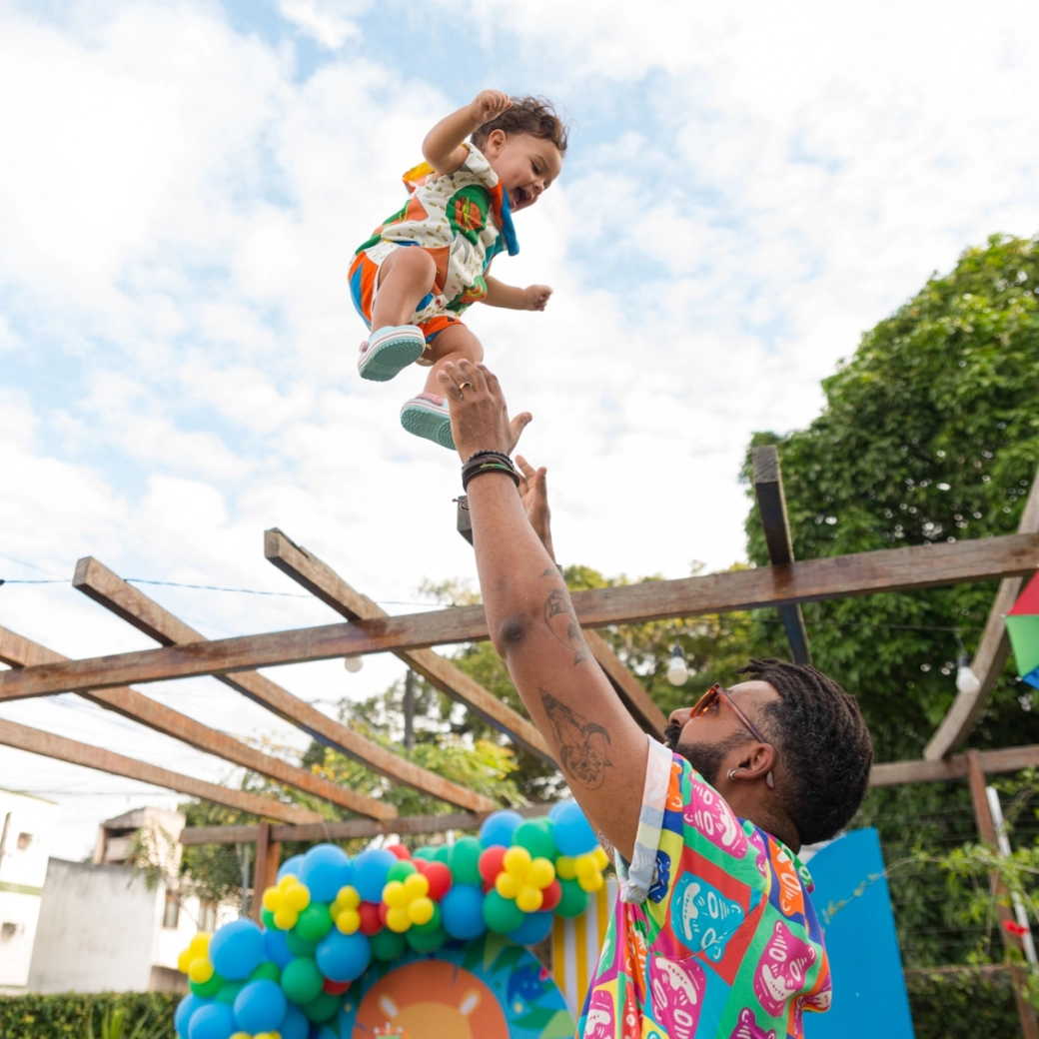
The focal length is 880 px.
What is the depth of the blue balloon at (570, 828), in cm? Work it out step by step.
Edge pixels: (557, 803), (583, 854)
Real size ≈ 28.8 cm
Apparent size = sqrt((583 - 557)^2 + (854 - 803)^2) = 57 px
Distance = focal length * real size / apparent size = 880 * 28.8 / 57 = 444.6 cm
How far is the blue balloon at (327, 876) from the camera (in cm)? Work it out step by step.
Edge pixels: (324, 843), (324, 902)
Real size ≈ 30.5 cm
Apparent size = 902 - 843 = 59 px
Distance = focal length * real size / apparent size = 880 * 30.5 / 59 = 454.9 cm
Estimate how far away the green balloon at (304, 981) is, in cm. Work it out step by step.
Edge pixels: (302, 956), (302, 1005)
Real size ≈ 24.5 cm
Apparent size = 1005 - 956 = 49 px
Distance = focal length * real size / apparent size = 880 * 24.5 / 49 = 440.0 cm
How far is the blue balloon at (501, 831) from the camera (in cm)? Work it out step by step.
Edge pixels: (482, 822), (522, 822)
Real size ≈ 20.7 cm
Apparent size = 522 - 482 = 40 px
Distance = focal length * real size / apparent size = 880 * 20.7 / 40 = 455.4 cm
